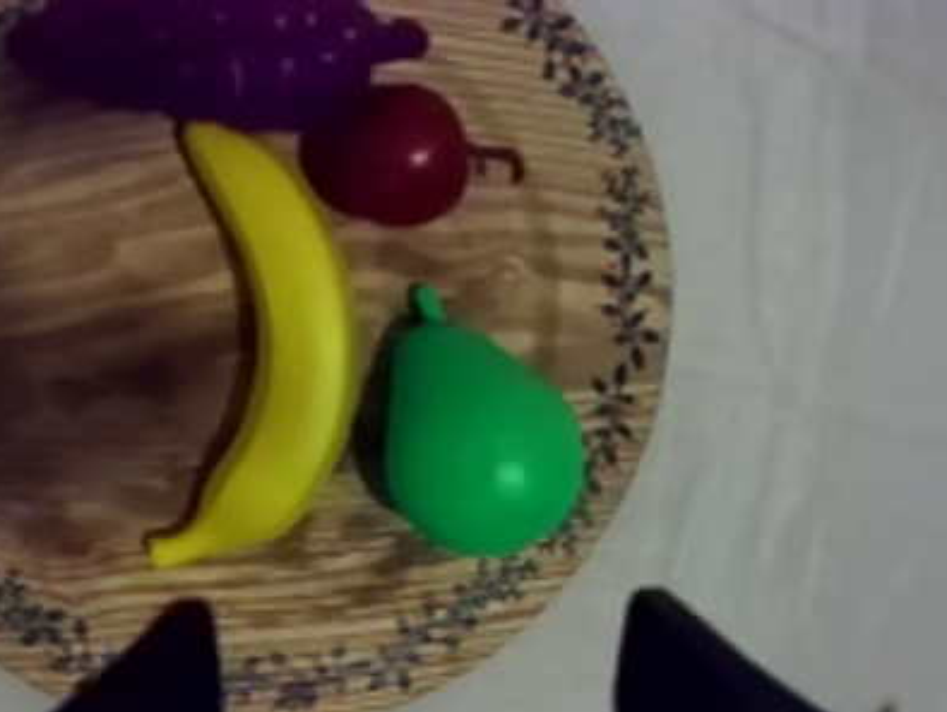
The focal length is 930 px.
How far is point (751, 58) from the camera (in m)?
0.38
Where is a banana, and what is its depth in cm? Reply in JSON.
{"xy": [272, 337], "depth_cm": 29.9}
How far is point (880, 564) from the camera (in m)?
0.46
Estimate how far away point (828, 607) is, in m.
0.45
